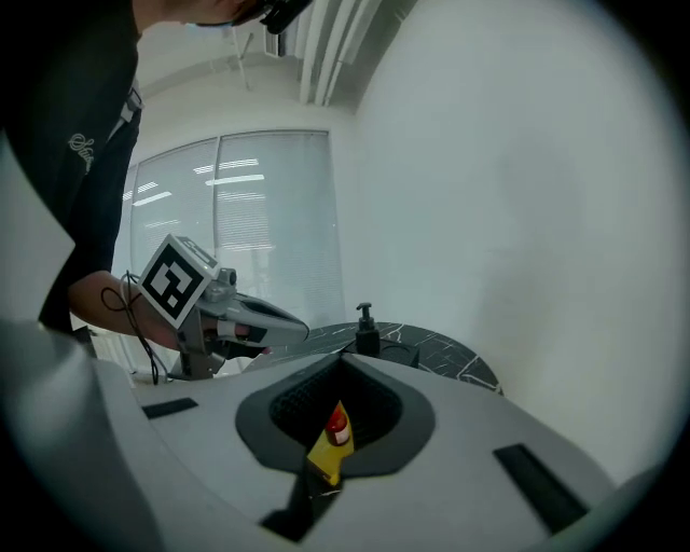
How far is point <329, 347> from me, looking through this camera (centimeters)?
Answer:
62.9 cm, roughly.
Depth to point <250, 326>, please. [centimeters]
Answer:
Close to 15.4 cm.
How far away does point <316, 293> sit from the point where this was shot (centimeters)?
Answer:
Around 142.2 cm.
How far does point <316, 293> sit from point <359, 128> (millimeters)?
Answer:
Estimated: 1596 mm.
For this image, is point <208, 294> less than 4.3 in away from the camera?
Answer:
no
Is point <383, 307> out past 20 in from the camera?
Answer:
yes
